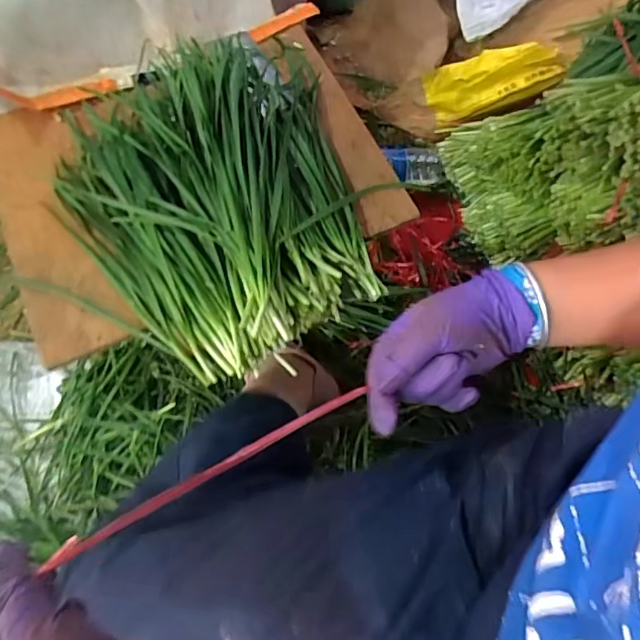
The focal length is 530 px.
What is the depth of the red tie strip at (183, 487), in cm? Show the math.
Edges: (38, 568), (358, 387)
True size ≈ 22.5 cm
Size in pixels = √((358 − 38)² + (568 − 387)²) = 368 px
Depth = focal length × true size / size in pixels = 530 × 22.5 / 368 = 32.4 cm
